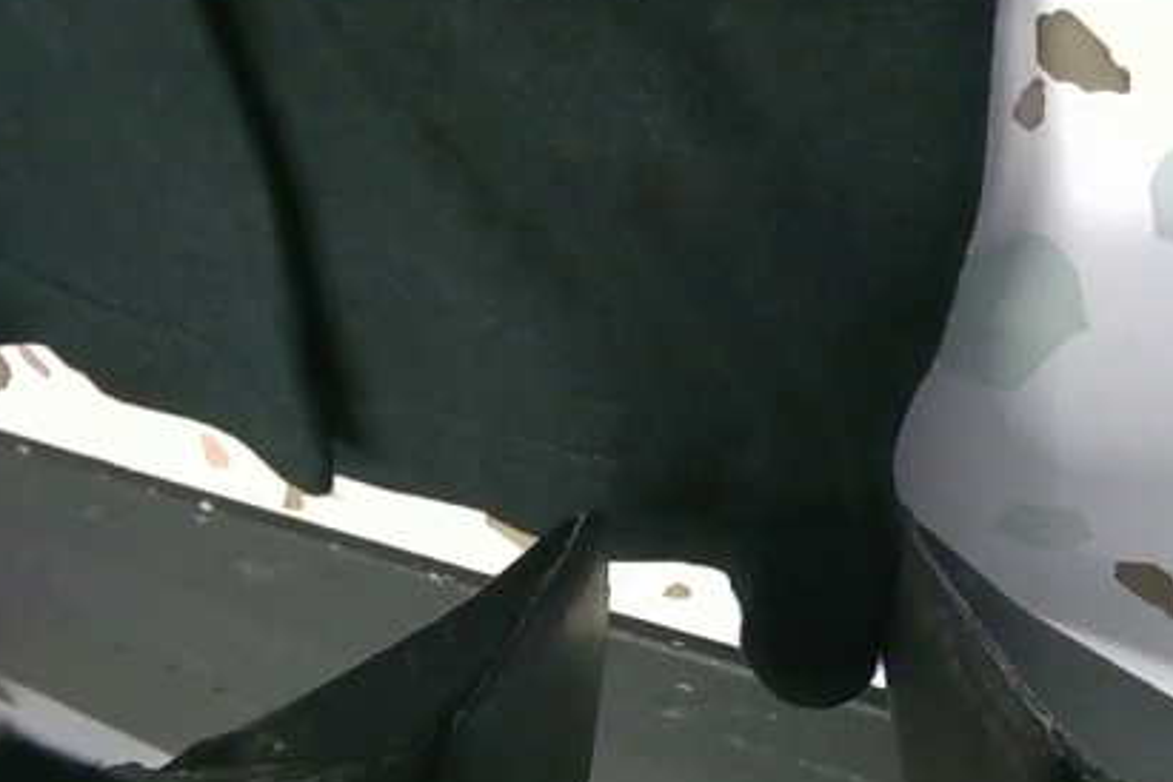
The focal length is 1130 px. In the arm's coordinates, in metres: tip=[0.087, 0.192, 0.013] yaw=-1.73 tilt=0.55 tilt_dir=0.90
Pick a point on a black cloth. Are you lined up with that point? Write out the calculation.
Black cloth: pixel (460, 104)
Going straight down, the gripper lands at: (754, 529)
Offset right in the picture ≈ -0.041 m
Offset up in the picture ≈ 0.052 m
Picture right, in the arm's axes = (cos(yaw), sin(yaw)) = (cos(-1.73), sin(-1.73)) = (-0.159, -0.987)
Picture up, in the arm's axes = (-sin(yaw), cos(yaw)) = (0.987, -0.159)
Move = offset right * picture right + offset up * picture up = -0.041 * (-0.159, -0.987) + 0.052 * (0.987, -0.159) = (0.058, 0.032) m
New position = tip + move = (0.087, 0.192) + (0.058, 0.032) = (0.145, 0.224) m
Distance to move = sqrt(0.058^2 + 0.032^2) = 0.066 m
Lined up (within 0.02 m)? 0.066 >= 0.02, so no
